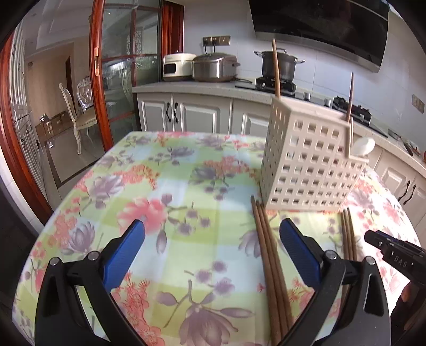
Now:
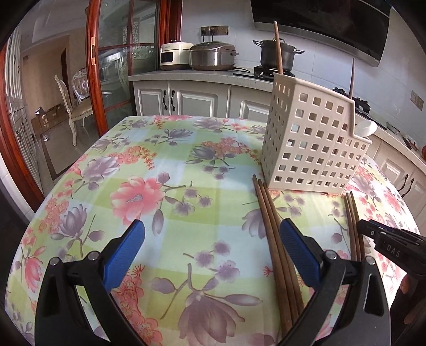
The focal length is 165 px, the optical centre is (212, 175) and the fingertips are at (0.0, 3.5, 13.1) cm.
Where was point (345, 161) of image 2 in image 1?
[341, 181]
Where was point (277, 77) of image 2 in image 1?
[275, 101]
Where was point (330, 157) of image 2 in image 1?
[325, 178]
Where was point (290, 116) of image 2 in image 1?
[285, 143]
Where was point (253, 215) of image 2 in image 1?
[250, 236]
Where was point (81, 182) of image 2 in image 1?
[88, 200]
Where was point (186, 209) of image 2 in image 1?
[188, 230]
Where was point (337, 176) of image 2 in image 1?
[333, 195]
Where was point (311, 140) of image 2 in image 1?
[306, 164]
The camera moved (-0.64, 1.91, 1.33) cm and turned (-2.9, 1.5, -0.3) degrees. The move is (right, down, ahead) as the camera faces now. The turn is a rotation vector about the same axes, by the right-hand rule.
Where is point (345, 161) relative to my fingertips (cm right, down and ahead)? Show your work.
Same point in image 1: (341, 181)
Lens distortion: too large to triangulate
Estimated depth ≈ 17.0 cm
Right of the camera ≈ 18.3 cm
Down from the camera ≈ -1.9 cm
Offset = (right, down, depth) - fingertips = (18.3, -1.9, 17.0) - (0.0, 3.5, 13.1) = (18.3, -5.4, 3.9) cm
If I closed now, would that point be between the fingertips? no
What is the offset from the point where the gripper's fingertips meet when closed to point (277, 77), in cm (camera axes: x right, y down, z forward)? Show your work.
Same point in image 1: (275, 101)
Lens distortion: too large to triangulate
Estimated depth ≈ 17.1 cm
Right of the camera ≈ 8.3 cm
Down from the camera ≈ -12.5 cm
Offset = (right, down, depth) - fingertips = (8.3, -12.5, 17.1) - (0.0, 3.5, 13.1) = (8.3, -16.0, 4.0) cm
If I closed now, would that point be between the fingertips? no
